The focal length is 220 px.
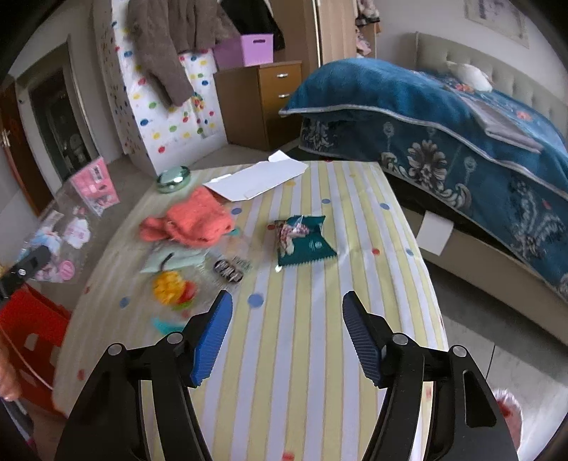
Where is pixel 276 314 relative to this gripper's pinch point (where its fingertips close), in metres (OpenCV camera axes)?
(-0.010, 0.026, 0.050)

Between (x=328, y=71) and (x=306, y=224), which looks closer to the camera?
(x=306, y=224)

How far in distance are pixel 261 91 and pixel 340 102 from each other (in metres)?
0.925

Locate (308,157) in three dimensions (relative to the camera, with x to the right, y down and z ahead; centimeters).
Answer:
(5.7, -22.1, 54.5)

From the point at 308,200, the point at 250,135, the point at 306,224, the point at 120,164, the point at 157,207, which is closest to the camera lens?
the point at 306,224

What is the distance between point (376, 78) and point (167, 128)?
49.54 inches

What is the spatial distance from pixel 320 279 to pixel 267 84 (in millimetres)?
1234

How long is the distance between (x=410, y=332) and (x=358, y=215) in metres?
0.150

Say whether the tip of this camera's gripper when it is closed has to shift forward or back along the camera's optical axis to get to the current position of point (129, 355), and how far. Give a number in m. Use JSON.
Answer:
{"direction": "back", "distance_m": 0.071}

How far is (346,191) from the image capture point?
0.290m

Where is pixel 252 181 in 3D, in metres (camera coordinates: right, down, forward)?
(-0.049, -0.086, 0.301)

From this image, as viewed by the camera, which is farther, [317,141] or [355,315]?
[317,141]

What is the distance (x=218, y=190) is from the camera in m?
0.268

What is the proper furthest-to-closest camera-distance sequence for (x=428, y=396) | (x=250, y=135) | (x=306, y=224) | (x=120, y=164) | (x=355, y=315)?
1. (x=120, y=164)
2. (x=250, y=135)
3. (x=306, y=224)
4. (x=428, y=396)
5. (x=355, y=315)

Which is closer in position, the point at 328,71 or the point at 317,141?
the point at 328,71

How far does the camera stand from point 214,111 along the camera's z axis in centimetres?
126.6

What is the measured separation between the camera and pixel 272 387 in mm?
136

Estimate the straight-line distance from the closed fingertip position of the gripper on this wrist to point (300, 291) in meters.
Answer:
0.065

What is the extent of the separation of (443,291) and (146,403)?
0.786 metres

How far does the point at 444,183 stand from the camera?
1.131 ft

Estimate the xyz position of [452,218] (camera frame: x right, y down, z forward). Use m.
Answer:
(0.373, -0.052, 0.391)

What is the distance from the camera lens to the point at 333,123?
44.2 centimetres

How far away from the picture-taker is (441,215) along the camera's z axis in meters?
0.411

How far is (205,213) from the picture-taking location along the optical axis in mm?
222

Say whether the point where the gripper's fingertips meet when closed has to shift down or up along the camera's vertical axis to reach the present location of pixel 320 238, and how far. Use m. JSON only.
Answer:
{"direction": "up", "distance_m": 0.039}

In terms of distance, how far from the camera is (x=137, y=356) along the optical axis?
0.060 metres

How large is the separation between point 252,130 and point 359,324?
1416mm
